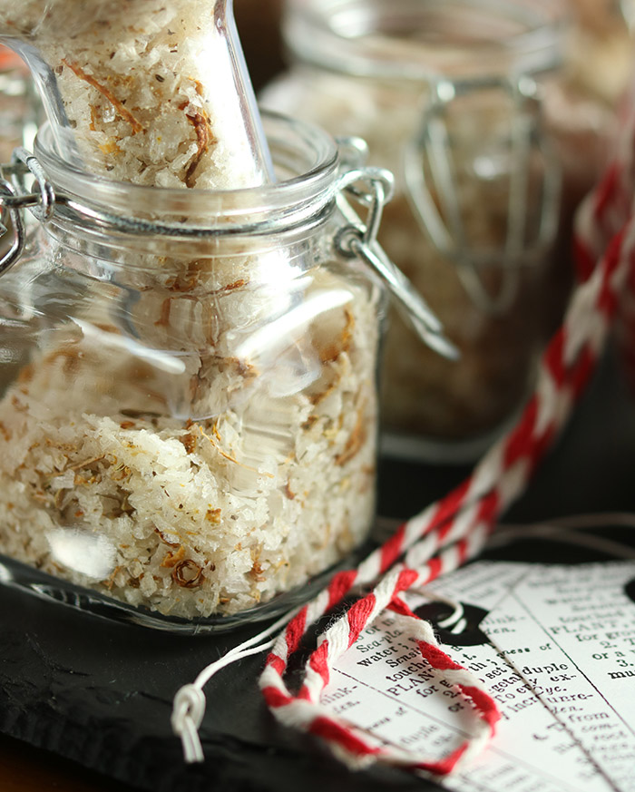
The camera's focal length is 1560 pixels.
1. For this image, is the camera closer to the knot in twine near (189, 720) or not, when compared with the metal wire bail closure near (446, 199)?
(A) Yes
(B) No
A
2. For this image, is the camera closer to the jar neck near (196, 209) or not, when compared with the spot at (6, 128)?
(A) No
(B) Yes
B
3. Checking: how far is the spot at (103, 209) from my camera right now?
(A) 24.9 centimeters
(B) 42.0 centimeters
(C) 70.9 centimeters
A
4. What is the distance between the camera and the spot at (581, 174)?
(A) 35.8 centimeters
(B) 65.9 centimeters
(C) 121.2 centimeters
A
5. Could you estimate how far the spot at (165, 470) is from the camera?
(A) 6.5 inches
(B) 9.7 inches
B
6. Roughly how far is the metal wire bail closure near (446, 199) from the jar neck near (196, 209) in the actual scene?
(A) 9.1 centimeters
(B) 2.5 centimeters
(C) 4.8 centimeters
A
